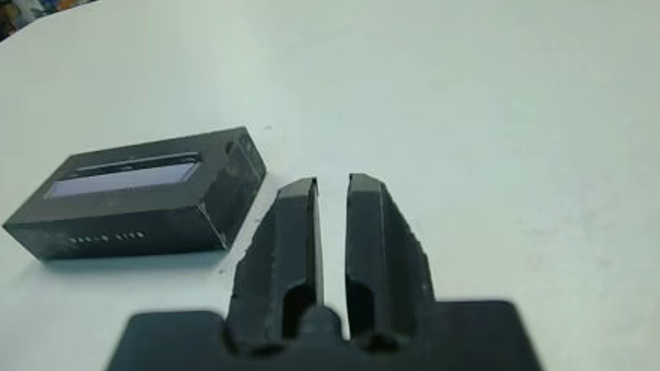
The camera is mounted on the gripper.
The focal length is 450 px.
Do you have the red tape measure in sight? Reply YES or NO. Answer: NO
Give the pixel coordinates of the closed box. Answer: (139, 193)
